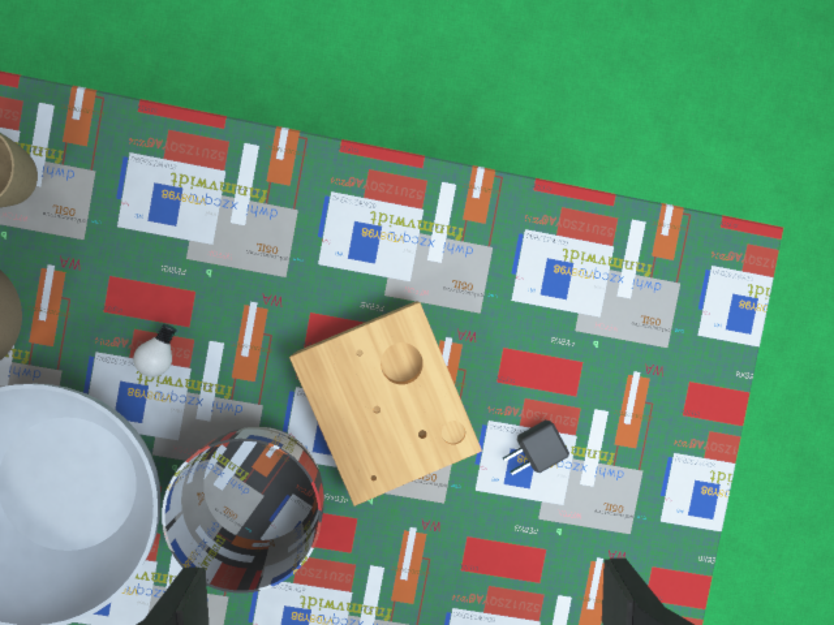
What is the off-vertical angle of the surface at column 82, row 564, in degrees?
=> 43
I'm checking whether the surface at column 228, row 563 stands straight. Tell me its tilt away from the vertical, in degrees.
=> 5
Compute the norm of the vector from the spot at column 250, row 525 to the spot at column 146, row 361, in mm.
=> 153
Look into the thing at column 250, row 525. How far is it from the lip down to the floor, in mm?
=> 69
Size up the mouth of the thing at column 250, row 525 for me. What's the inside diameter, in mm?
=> 104
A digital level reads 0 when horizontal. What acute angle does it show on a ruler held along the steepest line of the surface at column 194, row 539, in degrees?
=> 85
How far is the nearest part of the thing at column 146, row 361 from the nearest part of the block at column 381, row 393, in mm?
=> 90
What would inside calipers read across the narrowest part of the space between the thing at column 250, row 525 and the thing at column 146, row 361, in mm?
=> 65
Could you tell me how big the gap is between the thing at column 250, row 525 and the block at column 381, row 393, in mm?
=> 14
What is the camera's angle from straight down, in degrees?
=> 4
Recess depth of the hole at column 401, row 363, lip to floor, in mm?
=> 15
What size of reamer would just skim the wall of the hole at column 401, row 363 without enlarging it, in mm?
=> 32
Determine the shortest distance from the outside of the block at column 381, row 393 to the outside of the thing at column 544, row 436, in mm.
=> 26
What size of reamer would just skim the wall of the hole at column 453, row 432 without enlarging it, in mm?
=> 18
